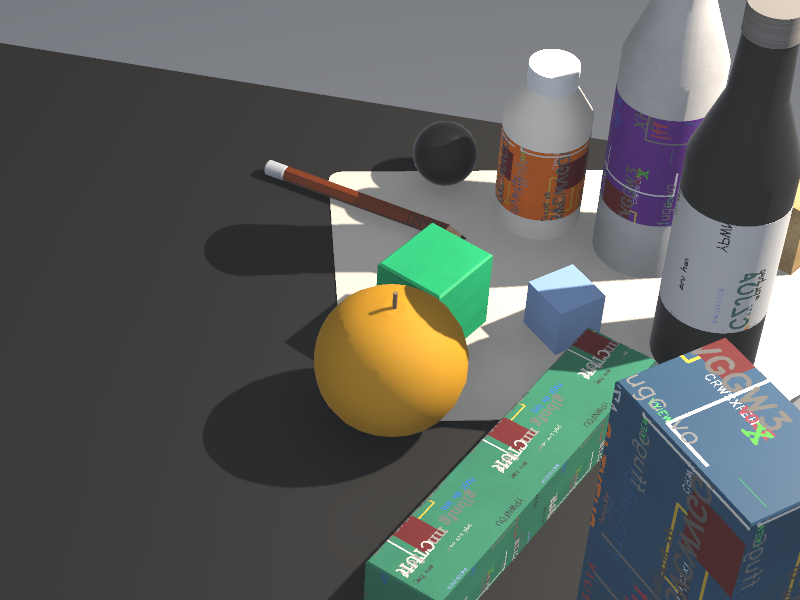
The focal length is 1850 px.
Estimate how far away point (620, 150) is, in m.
1.043
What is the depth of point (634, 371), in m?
0.978
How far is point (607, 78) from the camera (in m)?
2.690
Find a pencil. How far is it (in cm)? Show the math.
Pixel: (353, 197)
Edge pixels: (265, 166), (465, 238)
Size in pixels = √((465 − 265)² + (238 − 166)²) = 213 px
Physical size ≈ 13.5 cm
Distance = focal length × physical size / size in pixels = 1850 × 13.5 / 213 = 117.3 cm
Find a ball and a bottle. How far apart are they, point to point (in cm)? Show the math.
Ball: pixel (445, 153), depth ≈ 111.7 cm
Bottle: pixel (544, 149), depth ≈ 106.5 cm
Offset in the image plane ≈ 5.6 cm
Depth offset = 111.7 − 106.5 = 5.2 cm
Distance = √(offset in the image plane² + depth offset²) = √(5.6² + 5.2²) = 7.6 cm
